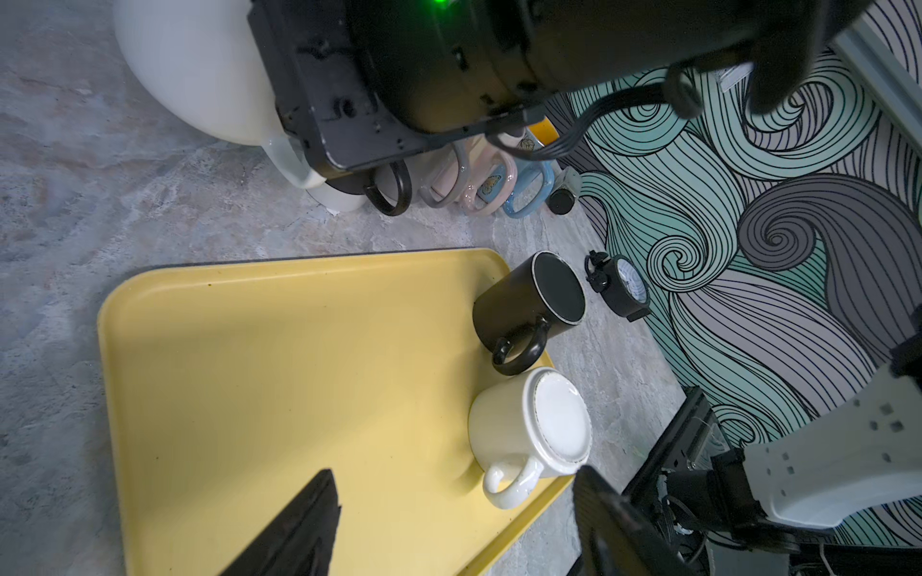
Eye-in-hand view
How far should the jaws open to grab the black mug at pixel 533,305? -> 76 millimeters
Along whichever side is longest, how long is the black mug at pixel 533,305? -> 120 millimeters
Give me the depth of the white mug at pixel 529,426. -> 254 millimeters
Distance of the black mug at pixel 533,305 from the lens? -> 309 millimeters
